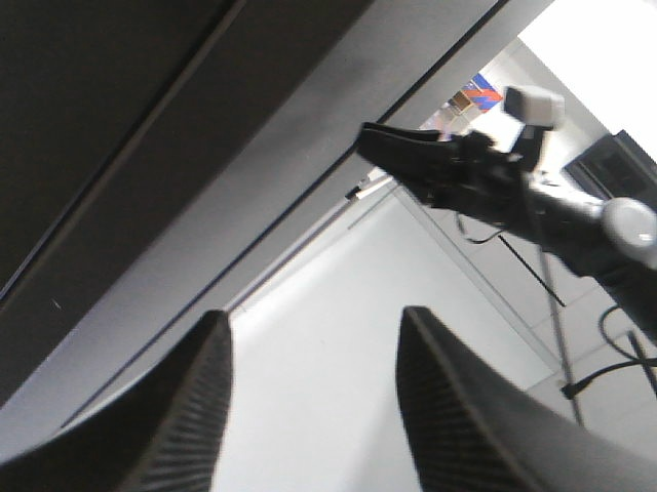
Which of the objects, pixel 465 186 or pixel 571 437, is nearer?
pixel 571 437

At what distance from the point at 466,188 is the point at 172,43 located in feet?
0.939

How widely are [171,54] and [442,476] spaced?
200 millimetres

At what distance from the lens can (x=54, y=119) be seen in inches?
9.08

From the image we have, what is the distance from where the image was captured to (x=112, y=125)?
239mm

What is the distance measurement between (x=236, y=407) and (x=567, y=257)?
1.313 m

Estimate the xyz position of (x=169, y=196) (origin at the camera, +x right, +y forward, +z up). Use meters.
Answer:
(-0.085, 0.290, 0.016)

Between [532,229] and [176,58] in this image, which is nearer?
[176,58]

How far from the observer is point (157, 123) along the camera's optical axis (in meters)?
0.245

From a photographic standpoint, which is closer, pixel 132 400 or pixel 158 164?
pixel 132 400

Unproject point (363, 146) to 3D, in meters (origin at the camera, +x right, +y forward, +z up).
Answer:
(0.040, 0.444, 0.068)

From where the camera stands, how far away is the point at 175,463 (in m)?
0.070

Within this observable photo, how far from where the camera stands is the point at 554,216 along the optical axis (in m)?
0.432

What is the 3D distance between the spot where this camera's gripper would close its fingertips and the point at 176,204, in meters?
0.200

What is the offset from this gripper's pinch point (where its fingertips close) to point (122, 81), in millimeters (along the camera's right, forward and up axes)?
(-87, 107, 94)

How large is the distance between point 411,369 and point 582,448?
4.3 cm

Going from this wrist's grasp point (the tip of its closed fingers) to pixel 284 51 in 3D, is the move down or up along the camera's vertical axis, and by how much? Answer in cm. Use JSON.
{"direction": "up", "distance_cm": 11.5}

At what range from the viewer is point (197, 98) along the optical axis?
24.5 centimetres

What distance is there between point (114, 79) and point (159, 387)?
0.599 ft

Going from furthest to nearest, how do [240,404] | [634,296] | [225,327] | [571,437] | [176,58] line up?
[240,404]
[634,296]
[176,58]
[225,327]
[571,437]

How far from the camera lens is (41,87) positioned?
22.0 cm

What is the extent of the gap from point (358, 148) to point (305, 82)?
17.6cm

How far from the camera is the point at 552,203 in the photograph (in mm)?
431

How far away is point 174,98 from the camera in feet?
0.779

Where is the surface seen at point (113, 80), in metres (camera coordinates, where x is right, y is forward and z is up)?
(-0.091, 0.227, 0.064)

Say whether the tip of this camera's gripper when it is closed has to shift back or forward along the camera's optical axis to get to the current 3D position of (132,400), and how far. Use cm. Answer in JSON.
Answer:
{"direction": "back", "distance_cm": 4.0}

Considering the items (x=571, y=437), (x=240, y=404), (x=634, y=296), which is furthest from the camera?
(x=240, y=404)
